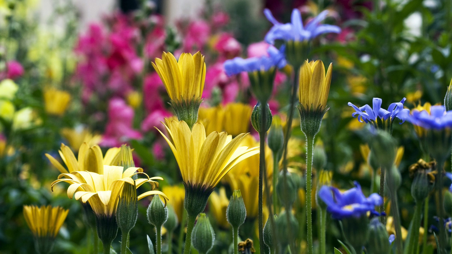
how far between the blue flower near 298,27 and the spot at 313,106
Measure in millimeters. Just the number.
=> 50
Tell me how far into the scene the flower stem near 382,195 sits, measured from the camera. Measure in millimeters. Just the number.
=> 269
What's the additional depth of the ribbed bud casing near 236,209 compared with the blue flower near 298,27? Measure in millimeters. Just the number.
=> 49
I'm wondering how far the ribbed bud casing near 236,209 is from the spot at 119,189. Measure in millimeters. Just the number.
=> 64
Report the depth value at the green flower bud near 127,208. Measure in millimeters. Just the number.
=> 255
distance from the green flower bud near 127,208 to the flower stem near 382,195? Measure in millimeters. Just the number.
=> 127
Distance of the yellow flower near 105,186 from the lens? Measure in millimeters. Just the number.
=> 267
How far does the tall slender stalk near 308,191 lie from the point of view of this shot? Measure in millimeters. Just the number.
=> 266
